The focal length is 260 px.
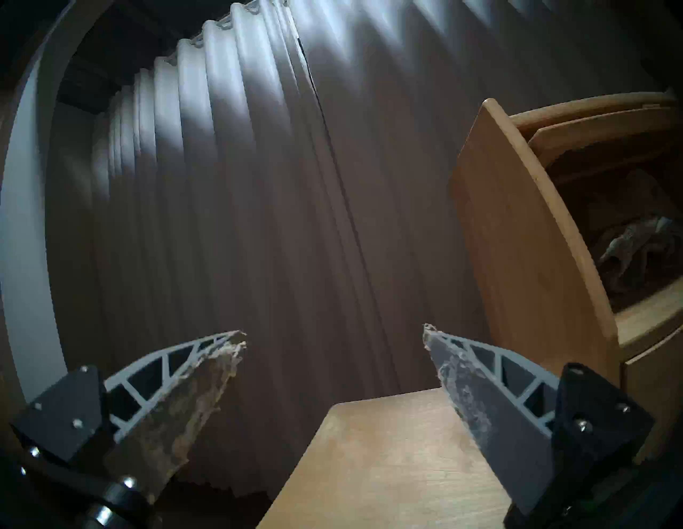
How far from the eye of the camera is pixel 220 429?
1.18m

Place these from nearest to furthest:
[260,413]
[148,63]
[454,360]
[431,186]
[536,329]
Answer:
[454,360], [536,329], [431,186], [260,413], [148,63]

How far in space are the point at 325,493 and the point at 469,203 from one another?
0.45m

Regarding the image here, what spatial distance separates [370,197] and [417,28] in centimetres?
86.4

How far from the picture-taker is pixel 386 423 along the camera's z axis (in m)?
0.42

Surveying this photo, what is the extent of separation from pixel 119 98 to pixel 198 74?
85.6 centimetres

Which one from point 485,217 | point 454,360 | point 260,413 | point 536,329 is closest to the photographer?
point 454,360

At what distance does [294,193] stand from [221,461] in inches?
54.90

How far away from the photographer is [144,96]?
4.762 ft

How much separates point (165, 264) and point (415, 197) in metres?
1.28

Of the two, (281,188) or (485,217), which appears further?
(281,188)

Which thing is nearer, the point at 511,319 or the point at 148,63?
the point at 511,319

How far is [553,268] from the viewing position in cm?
19.3

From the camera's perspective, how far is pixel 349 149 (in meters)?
1.09

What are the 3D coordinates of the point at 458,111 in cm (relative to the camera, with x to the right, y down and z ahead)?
(49.0, -61.7, 97.7)

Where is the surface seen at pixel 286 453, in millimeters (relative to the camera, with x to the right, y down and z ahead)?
(-236, 877, 1096)

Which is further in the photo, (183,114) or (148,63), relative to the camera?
(148,63)

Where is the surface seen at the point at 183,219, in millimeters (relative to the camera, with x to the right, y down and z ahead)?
(-794, -227, 1275)

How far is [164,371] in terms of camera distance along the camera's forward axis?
70 mm

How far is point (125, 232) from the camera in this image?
1402mm

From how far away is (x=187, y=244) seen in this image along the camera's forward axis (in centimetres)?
125.6

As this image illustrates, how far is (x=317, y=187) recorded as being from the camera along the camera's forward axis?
111.0cm

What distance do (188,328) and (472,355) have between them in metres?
1.42
